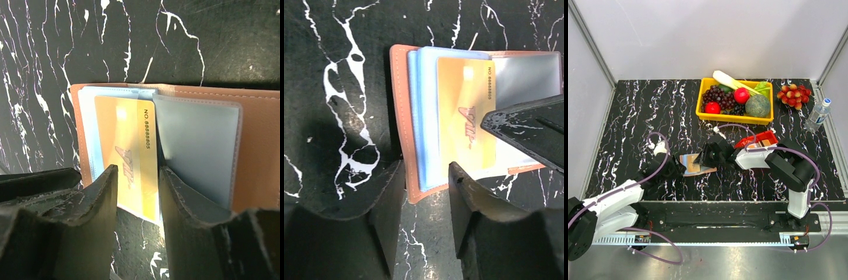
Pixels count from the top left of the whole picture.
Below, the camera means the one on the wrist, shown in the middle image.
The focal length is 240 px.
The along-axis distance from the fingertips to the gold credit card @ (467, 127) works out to 1.5 inches.
